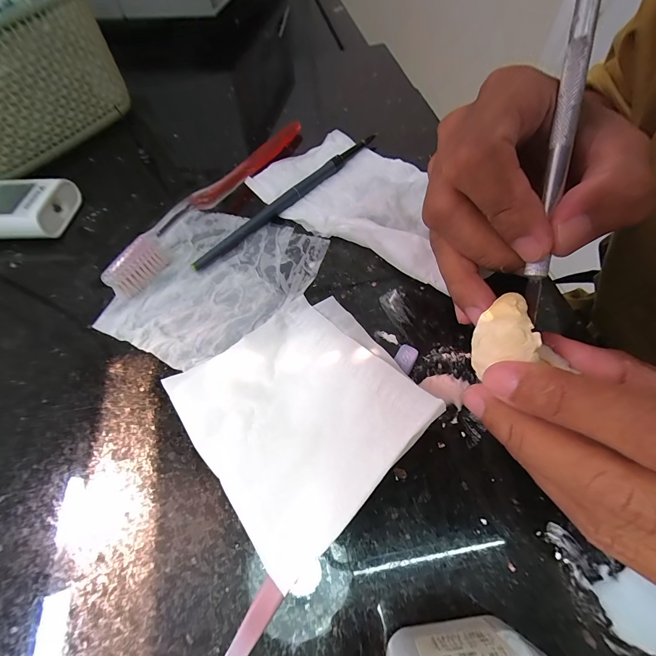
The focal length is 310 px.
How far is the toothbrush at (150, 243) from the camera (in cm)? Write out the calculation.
Opposite edges: (117, 296), (296, 121)
Actual size across the line of sight: about 16.8 cm
Size in the image = sqrt((296 - 117)^2 + (296 - 121)^2) = 250 px
Distance = focal length * actual size / size in the image = 310 * 16.8 / 250 = 20.8 cm
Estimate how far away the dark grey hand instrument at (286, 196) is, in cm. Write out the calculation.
Opposite edges: (193, 269), (375, 134)
Actual size across the line of sight: about 15.2 cm
Size in the image = sqrt((375 - 193)^2 + (269 - 134)^2) = 227 px
Distance = focal length * actual size / size in the image = 310 * 15.2 / 227 = 20.8 cm
